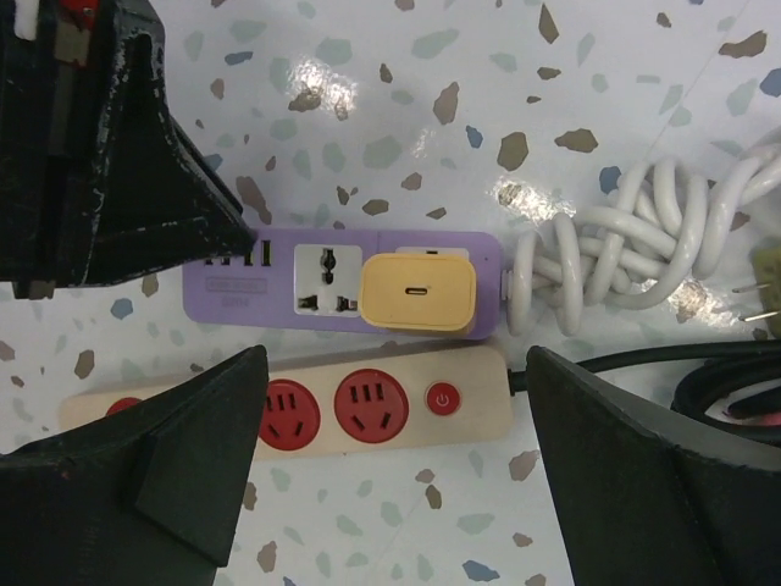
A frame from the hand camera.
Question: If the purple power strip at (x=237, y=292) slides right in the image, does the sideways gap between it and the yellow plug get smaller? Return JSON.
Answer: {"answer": "yes"}

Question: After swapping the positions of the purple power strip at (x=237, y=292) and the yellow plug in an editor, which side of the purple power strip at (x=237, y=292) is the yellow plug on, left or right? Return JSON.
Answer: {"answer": "left"}

